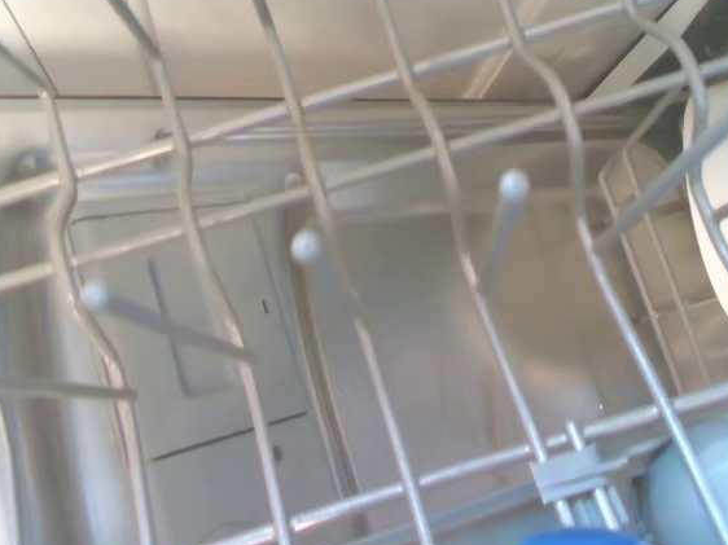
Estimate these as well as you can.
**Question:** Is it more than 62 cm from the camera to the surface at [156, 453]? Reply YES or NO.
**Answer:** NO

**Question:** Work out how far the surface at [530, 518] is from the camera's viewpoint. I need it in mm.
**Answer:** Looks like 217 mm.

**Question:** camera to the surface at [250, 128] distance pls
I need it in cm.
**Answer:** 22.6 cm or so.

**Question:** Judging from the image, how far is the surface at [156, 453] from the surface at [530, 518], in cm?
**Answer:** About 14.8 cm, straight-line.

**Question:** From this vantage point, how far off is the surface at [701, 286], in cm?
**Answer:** I'd estimate 50.2 cm.

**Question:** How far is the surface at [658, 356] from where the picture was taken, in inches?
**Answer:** Roughly 19.7 in from the viewpoint.

